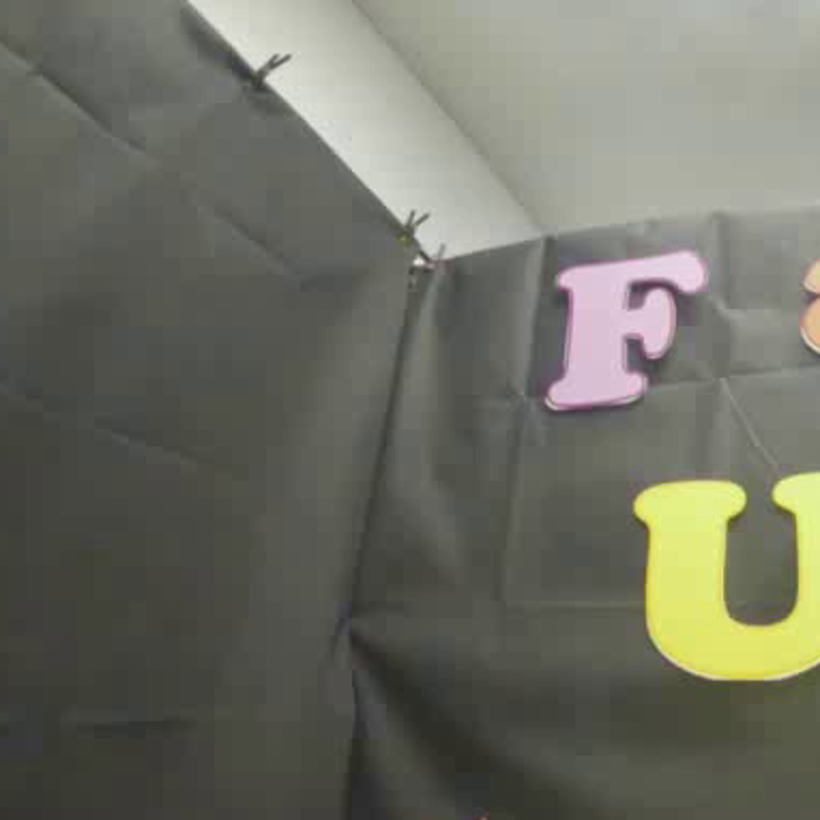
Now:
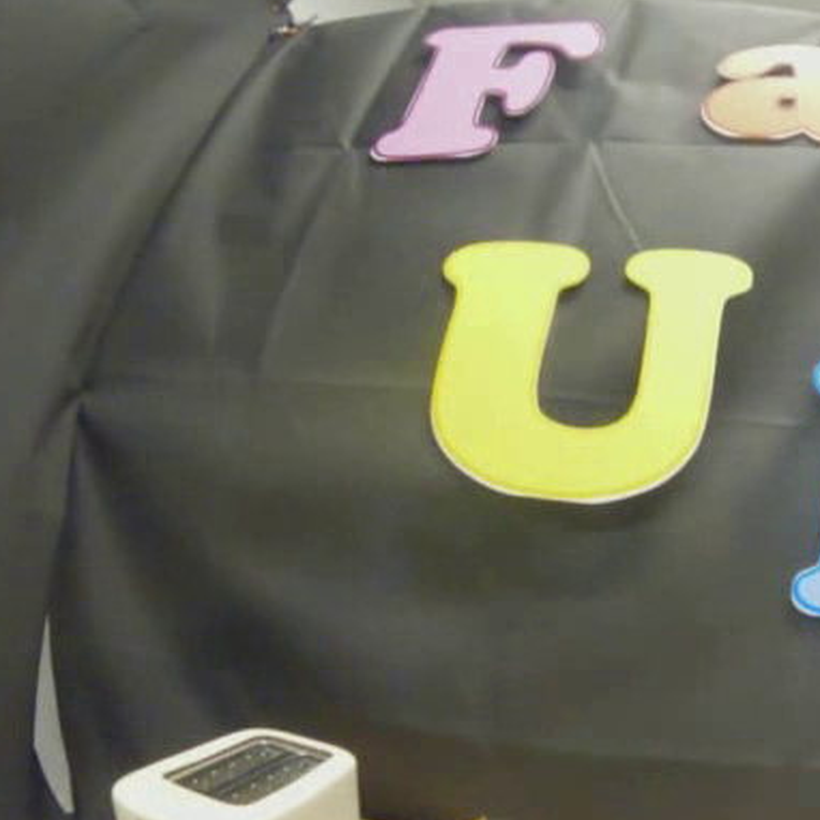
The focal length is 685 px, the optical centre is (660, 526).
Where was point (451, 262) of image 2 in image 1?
[639, 503]
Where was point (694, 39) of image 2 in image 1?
[776, 250]
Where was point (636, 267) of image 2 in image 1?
[780, 493]
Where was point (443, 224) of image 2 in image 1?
[619, 457]
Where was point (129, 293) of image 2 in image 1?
[368, 530]
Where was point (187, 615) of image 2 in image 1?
[472, 780]
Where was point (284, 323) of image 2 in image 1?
[516, 555]
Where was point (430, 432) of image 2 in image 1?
[649, 639]
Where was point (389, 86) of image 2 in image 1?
[541, 331]
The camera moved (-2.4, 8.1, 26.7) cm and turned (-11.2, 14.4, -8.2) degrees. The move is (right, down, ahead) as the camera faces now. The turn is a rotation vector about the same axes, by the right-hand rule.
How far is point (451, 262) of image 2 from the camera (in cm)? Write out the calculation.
Same point in image 1: (639, 503)
Lens distortion: too large to triangulate
Estimated depth: about 73.4 cm
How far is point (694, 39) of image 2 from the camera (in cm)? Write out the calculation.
Same point in image 1: (776, 250)
Lens distortion: too large to triangulate
Estimated depth: about 83.7 cm
